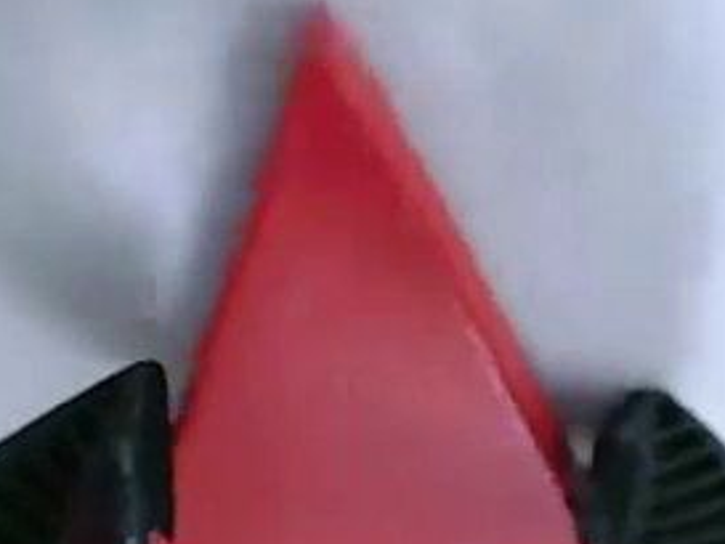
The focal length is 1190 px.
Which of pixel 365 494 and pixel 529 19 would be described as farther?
pixel 365 494

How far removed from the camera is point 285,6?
102 millimetres

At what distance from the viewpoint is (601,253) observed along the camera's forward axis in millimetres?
112

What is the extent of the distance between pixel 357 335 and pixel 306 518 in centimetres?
2.7

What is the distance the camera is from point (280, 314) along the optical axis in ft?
0.393

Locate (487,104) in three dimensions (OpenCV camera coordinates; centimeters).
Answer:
(1.1, -1.5, 10.6)

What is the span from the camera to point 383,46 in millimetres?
104

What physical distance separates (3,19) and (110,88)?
1.1 centimetres

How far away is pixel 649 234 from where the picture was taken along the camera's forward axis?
0.111 meters

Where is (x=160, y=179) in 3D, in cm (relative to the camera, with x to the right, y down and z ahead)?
(-1.9, -0.9, 11.2)

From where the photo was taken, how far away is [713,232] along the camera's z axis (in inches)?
4.31

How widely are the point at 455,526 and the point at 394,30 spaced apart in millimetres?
57

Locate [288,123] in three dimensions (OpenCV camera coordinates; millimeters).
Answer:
(-7, -13, 107)

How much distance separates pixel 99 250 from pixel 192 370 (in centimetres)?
1.8

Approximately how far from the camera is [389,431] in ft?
0.413

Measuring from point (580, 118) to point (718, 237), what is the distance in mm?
17

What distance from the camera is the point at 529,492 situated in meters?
0.128

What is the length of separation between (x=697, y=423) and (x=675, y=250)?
0.058 feet

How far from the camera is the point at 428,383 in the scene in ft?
0.399

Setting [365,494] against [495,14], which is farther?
[365,494]

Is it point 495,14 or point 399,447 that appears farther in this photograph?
point 399,447
